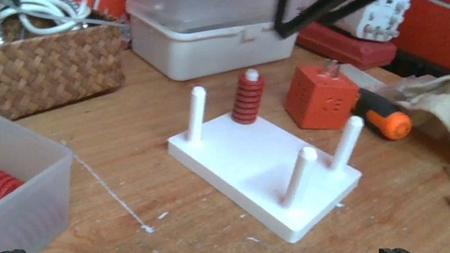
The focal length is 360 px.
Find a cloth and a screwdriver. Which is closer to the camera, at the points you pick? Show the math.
Cloth: pixel (446, 105), depth ≈ 38.3 cm
Screwdriver: pixel (381, 114), depth ≈ 43.0 cm
Comparison: 38.3 < 43.0
Answer: cloth
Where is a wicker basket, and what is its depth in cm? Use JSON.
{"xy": [17, 79], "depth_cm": 36.4}
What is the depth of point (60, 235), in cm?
27.3
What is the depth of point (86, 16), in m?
0.426
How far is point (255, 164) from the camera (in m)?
0.349
